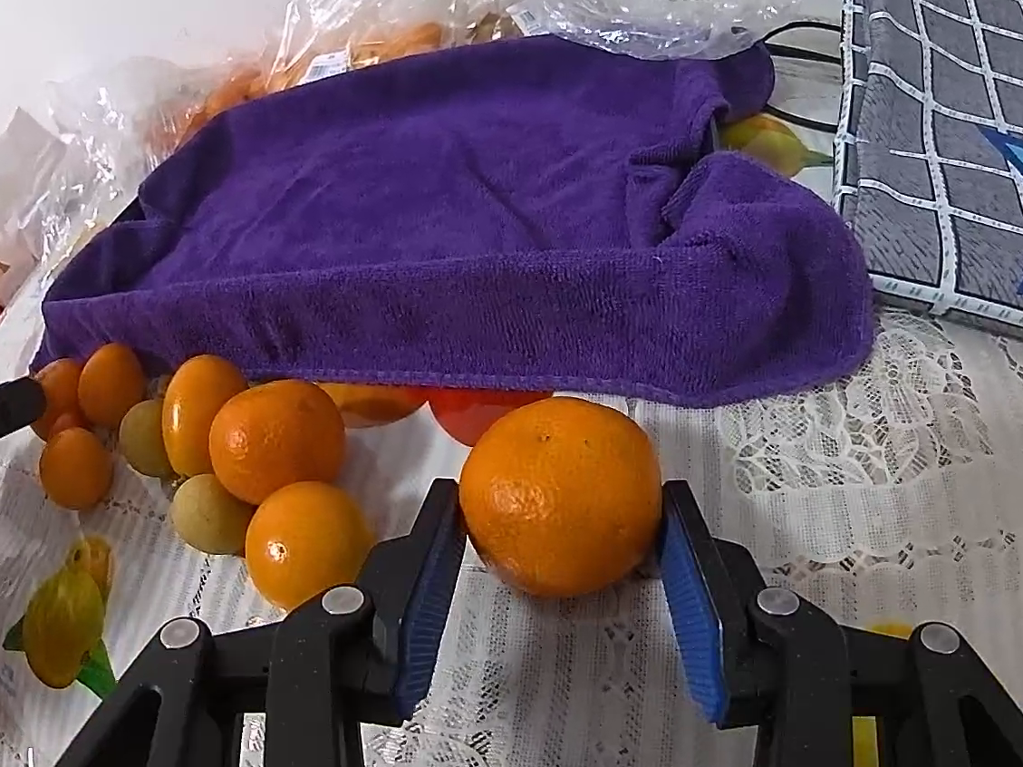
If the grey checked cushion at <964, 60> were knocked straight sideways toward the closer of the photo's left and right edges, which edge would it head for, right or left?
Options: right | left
right
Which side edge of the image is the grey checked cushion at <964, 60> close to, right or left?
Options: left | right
right
